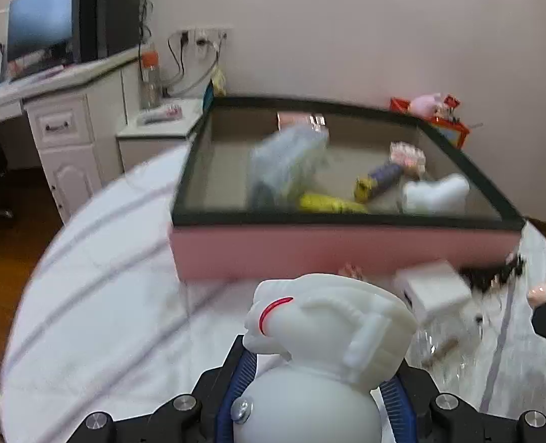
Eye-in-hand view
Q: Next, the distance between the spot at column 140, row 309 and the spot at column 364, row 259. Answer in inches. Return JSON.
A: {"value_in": 6.1}
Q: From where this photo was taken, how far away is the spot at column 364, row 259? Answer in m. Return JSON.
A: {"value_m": 0.207}
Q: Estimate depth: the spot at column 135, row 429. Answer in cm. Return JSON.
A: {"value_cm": 6.6}
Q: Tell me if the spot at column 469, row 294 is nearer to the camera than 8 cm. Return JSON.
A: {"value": false}
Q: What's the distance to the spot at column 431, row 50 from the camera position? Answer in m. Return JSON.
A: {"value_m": 1.112}
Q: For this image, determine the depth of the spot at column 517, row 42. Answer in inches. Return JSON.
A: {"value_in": 37.9}
